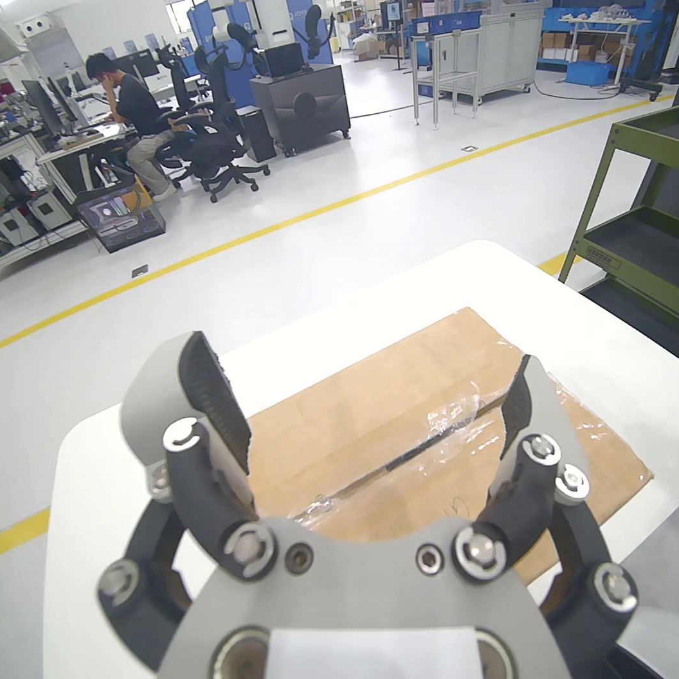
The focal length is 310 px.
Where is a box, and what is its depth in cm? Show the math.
Location: (591, 74)
Endpoints: (567, 71), (607, 75)
Apparent size = √((607 - 567)² + (75 - 71)²) = 40 px
Real size ≈ 51.6 cm
Depth = focal length × real size / apparent size = 310 × 51.6 / 40 = 399.9 cm
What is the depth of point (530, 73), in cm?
367.4
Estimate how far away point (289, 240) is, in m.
2.11
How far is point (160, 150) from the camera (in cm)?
280.1
